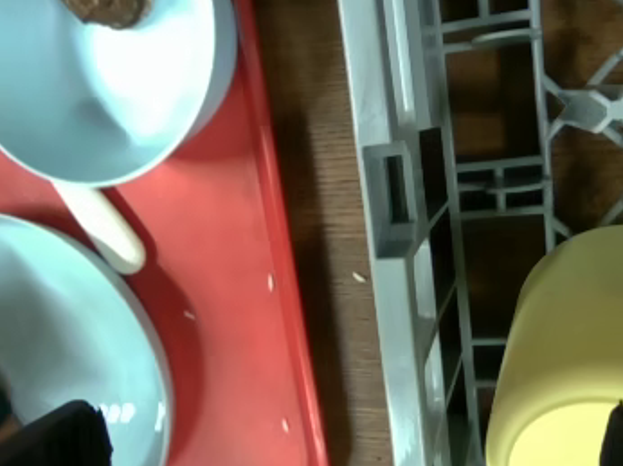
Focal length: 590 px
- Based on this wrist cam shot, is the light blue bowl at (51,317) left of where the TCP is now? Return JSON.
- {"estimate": true}
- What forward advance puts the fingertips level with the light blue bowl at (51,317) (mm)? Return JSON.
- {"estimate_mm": 183}
